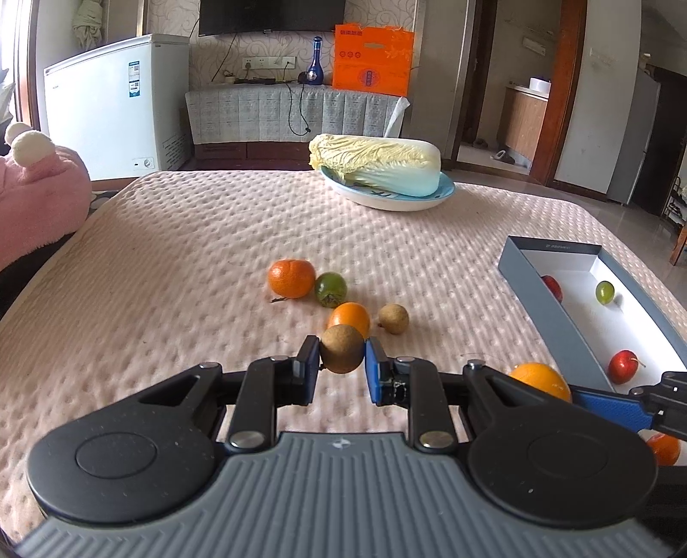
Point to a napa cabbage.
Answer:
(378, 163)

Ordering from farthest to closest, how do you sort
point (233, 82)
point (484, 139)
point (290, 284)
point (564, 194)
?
point (484, 139), point (564, 194), point (233, 82), point (290, 284)

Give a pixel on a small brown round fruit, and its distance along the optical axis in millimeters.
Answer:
(342, 354), 130 millimeters

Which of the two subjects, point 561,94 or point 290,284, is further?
point 561,94

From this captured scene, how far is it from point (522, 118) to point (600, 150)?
0.893 m

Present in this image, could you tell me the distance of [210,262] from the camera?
301 mm

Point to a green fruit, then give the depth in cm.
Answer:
(331,290), 25.6 cm

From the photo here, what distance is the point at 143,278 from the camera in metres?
0.268

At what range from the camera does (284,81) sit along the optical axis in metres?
1.768

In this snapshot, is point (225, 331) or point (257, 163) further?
point (257, 163)

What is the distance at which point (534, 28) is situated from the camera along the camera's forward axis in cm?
229.9

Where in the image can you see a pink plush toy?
[34, 193]

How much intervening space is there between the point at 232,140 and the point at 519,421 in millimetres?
1856

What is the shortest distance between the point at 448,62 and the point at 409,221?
192.2cm

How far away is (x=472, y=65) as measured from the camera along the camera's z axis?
172.4cm

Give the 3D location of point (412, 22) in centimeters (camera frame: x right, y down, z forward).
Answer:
(44.9, -157.7, 156.2)

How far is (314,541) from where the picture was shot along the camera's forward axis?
3.6 centimetres

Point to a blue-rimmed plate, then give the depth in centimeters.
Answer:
(387, 202), 39.5 centimeters

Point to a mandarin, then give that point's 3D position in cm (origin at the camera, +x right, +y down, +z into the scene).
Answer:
[292,278], at (-4.0, 0.7, 25.3)

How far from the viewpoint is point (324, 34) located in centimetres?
158.0

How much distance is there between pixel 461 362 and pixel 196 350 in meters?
0.199

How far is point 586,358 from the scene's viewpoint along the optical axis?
18.3cm

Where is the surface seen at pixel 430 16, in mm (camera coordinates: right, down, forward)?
(558, -1609, 1519)
